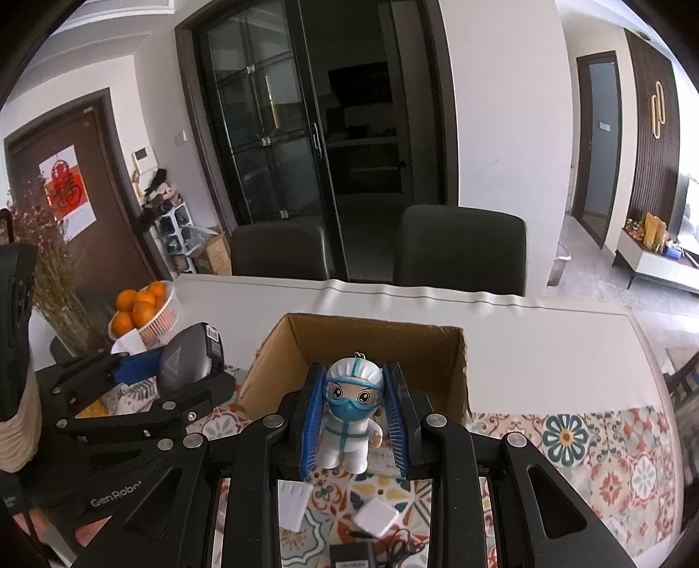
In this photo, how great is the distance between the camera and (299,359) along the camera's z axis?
401 mm

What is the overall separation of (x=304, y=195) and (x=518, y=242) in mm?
1330

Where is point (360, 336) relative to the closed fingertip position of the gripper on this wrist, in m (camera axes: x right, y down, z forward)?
(0.008, 0.009, 0.210)

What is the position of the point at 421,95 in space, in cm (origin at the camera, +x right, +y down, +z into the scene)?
(35.6, -107.2, 107.6)

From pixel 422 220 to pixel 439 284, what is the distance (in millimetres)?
187

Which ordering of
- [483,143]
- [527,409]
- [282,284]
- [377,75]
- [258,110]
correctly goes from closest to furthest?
[527,409]
[282,284]
[483,143]
[258,110]
[377,75]

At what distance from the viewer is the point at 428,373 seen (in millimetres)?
351

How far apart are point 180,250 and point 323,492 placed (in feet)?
6.645

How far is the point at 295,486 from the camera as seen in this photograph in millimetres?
291

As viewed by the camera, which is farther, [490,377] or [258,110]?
[258,110]

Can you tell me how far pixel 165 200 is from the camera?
1.546 m

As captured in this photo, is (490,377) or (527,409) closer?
(527,409)

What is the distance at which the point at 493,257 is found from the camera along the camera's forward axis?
66.1 centimetres

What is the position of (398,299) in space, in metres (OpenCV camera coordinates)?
(0.098, -0.002, 0.586)

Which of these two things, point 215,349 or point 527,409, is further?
point 527,409

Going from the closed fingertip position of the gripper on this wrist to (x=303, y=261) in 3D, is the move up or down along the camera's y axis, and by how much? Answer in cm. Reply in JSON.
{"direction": "up", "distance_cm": 14.5}

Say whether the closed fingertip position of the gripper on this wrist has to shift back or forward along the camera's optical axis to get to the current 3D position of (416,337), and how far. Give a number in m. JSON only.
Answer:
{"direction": "forward", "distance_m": 0.184}

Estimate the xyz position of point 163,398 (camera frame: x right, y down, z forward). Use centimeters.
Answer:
(-9.3, 4.8, 10.1)

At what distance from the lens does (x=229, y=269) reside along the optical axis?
1.912m

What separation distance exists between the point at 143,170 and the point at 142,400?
2.005 metres

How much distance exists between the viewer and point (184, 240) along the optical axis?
5.655ft

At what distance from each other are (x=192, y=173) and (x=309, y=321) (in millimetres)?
1852

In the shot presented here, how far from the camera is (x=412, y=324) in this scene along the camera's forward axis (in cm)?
31.2

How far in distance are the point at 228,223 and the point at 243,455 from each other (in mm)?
2000

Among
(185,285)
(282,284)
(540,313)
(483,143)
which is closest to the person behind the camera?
(540,313)

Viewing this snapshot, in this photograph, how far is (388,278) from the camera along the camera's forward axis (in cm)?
185.9

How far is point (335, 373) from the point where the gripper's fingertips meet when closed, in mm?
25
